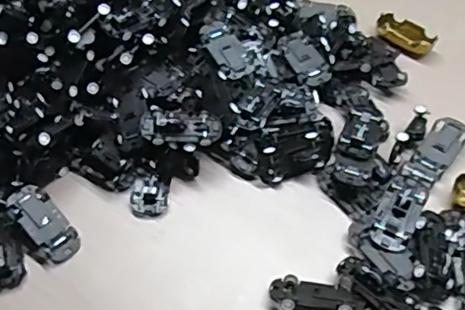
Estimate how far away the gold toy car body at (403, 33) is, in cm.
58.0
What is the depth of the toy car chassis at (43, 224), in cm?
43.5
